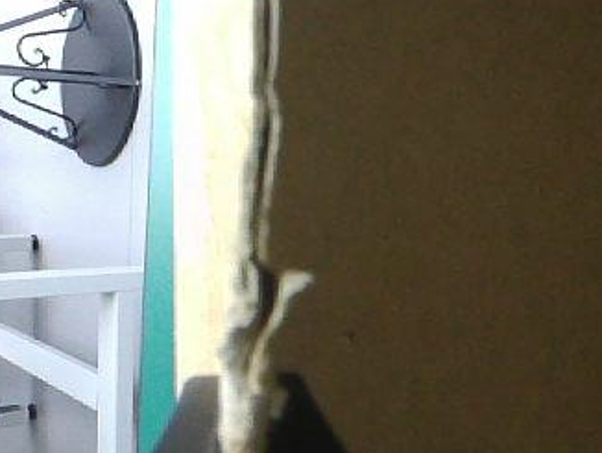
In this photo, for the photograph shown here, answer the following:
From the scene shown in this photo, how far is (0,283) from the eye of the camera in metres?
1.994

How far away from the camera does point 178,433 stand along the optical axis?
9.9cm

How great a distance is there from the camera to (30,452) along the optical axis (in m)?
2.921

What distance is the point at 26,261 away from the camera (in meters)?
3.056

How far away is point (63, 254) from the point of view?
9.315 feet

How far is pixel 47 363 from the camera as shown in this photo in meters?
2.600

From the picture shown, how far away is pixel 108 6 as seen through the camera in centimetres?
258.0
